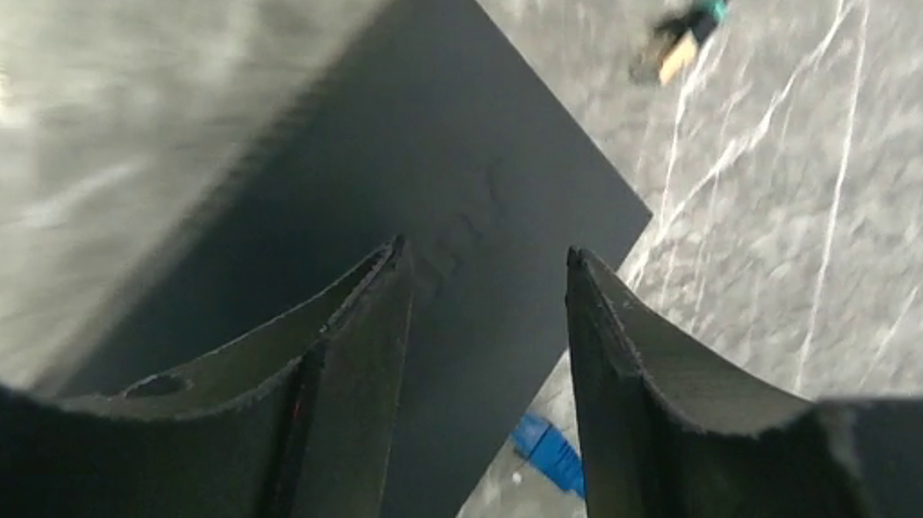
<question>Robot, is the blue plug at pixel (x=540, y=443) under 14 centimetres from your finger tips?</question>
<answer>Yep.</answer>
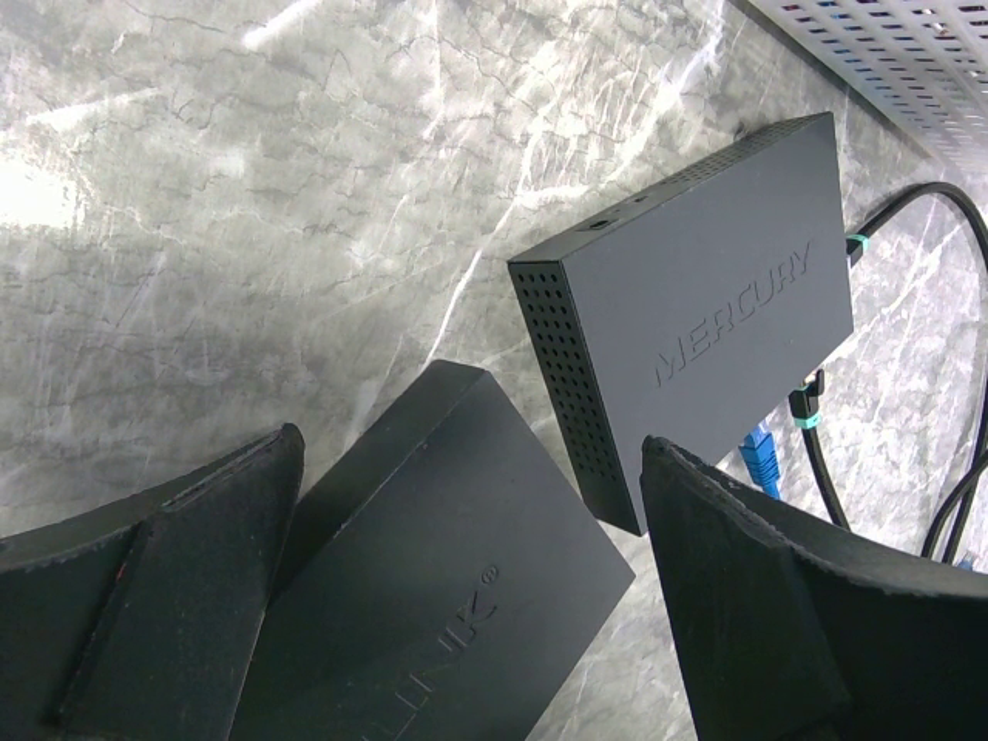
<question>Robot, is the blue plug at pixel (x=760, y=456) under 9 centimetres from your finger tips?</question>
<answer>Nope.</answer>
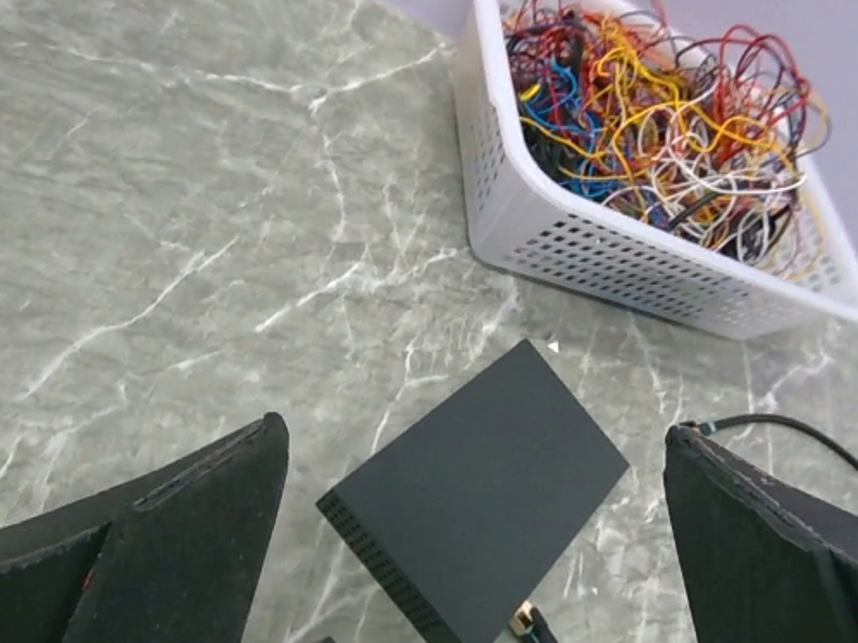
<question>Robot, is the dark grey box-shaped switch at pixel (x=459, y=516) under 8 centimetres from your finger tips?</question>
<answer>Nope.</answer>
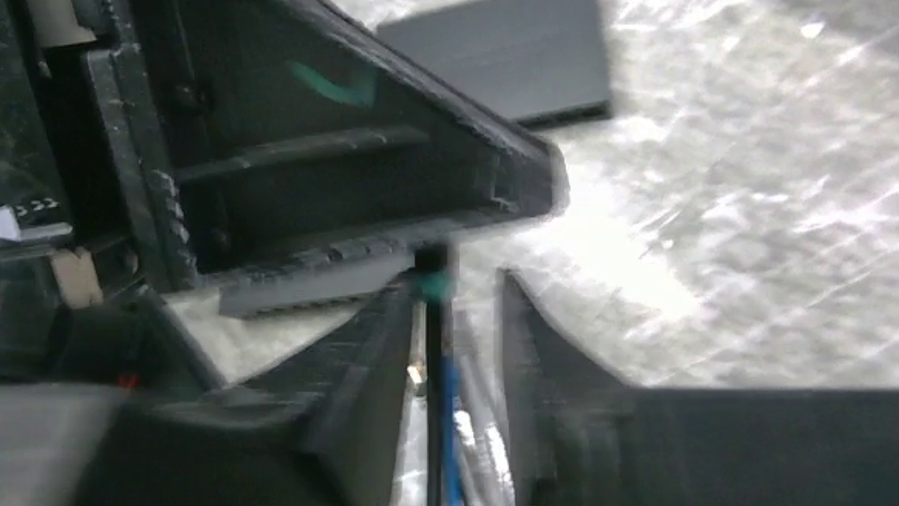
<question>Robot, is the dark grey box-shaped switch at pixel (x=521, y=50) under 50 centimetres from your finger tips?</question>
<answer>Yep.</answer>
